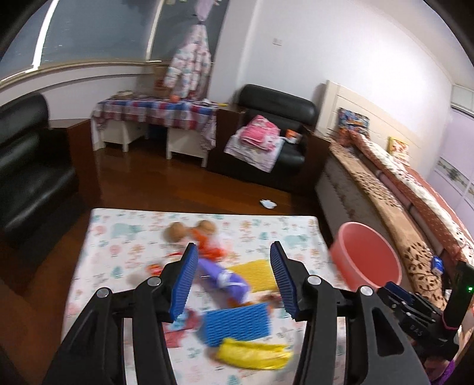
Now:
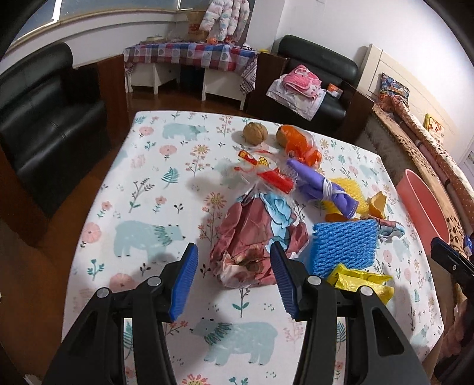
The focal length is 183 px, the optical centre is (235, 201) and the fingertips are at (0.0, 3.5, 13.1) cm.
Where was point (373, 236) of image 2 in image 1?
[263, 316]
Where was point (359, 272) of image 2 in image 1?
[249, 343]
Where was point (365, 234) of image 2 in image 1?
[254, 315]
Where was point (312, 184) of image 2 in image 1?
[211, 277]
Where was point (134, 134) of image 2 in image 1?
[91, 233]
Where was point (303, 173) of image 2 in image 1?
[204, 270]
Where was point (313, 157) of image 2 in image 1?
[215, 254]
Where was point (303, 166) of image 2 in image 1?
[205, 264]
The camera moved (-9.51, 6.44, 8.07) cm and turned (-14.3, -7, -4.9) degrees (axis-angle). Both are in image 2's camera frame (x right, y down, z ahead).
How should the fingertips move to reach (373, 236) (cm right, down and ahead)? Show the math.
Same point in image 1: (263, 316)
Lens distortion: too large to triangulate
Depth by eye: about 15.5 cm
Right of the camera: about 15.0 cm
Down from the camera: about 3.9 cm
Offset = (right, down, depth) - fingertips = (15.0, 3.9, 15.5) - (0.0, 3.5, 13.1) = (15.0, 0.4, 2.4) cm
Would closing now pinch that exact spot? no
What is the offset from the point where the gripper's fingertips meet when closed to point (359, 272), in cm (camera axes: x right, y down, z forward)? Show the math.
Same point in image 1: (249, 343)
Lens distortion: too large to triangulate
Depth by eye: about 13.6 cm
Right of the camera: about 11.9 cm
Down from the camera: about 6.9 cm
Offset = (right, down, depth) - fingertips = (11.9, 6.9, 13.6) - (0.0, 3.5, 13.1) = (11.9, 3.4, 0.5) cm
Would closing now pinch that exact spot? no
